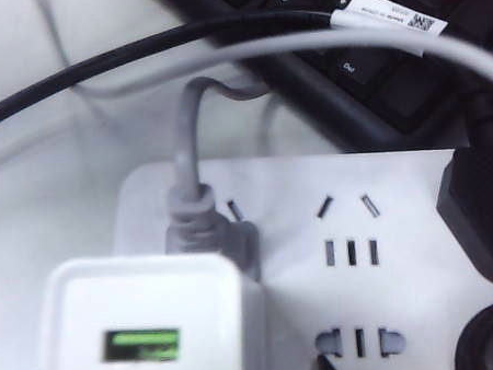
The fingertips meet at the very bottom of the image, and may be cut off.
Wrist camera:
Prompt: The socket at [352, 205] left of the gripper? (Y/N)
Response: N

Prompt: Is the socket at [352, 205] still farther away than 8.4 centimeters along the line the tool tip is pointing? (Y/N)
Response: N

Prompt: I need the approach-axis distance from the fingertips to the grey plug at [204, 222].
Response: Around 0.032 meters to go.

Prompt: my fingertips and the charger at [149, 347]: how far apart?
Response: Close to 0.021 meters.

